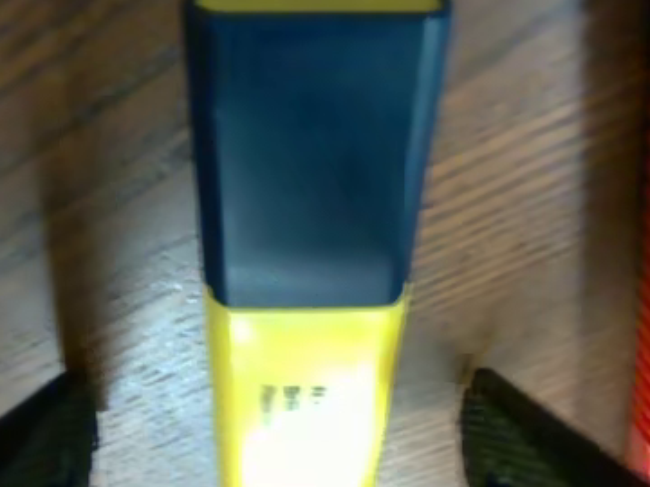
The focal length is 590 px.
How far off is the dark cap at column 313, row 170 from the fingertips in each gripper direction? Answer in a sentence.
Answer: To bring the fingertips to the dark cap at column 313, row 170, the gripper must move 0.4 centimetres right, 4.9 centimetres up and 1.9 centimetres back.
